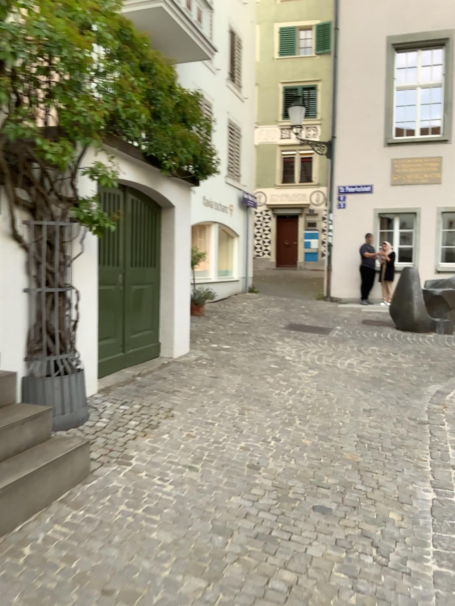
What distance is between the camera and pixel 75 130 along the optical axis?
357 centimetres

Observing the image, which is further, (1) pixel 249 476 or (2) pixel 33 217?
(2) pixel 33 217

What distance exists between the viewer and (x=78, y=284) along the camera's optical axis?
4176 mm

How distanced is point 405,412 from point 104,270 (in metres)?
3.12

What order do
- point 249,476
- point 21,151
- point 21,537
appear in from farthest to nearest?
point 21,151
point 249,476
point 21,537

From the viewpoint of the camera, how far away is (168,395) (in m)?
4.62

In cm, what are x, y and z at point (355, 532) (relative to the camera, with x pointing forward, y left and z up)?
(269, -67, -123)

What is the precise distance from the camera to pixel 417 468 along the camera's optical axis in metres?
3.60

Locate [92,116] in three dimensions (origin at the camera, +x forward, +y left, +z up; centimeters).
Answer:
(359, 96, 131)

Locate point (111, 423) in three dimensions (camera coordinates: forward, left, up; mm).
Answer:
(3832, 882, -924)

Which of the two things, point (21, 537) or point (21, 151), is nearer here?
point (21, 537)

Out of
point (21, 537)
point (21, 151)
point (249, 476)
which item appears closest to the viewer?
point (21, 537)

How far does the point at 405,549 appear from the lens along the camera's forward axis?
2.60 m

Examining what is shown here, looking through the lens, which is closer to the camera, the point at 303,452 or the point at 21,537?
the point at 21,537

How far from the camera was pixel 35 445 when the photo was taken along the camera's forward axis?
9.53 feet

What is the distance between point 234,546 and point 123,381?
2696mm

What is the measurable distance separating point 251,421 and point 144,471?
48.3 inches

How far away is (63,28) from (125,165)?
65.1 inches

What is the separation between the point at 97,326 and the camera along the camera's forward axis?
14.5 feet

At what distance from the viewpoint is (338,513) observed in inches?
113

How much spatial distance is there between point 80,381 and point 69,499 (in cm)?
127

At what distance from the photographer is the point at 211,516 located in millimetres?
2715

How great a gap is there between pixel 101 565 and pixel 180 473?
948 millimetres
